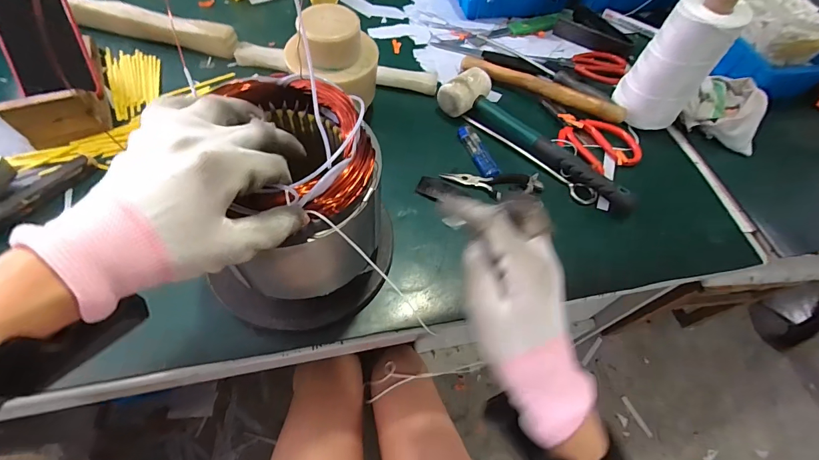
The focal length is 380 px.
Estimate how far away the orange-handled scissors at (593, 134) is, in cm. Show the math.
Edge pixels: (544, 108), (638, 141)
Actual span across the view ≈ 13.7 cm
Span in pixels = √((638 - 544)² + (141 - 108)²) = 100 px
Distance = focal length × actual span / span in pixels = 380 × 13.7 / 100 = 52.1 cm
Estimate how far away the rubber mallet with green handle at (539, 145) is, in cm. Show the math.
Edge pixels: (451, 79), (618, 217)
Actual span across the view ≈ 28.4 cm
Span in pixels = √((618 - 451)² + (217 - 79)²) = 217 px
Distance = focal length × actual span / span in pixels = 380 × 28.4 / 217 = 49.7 cm
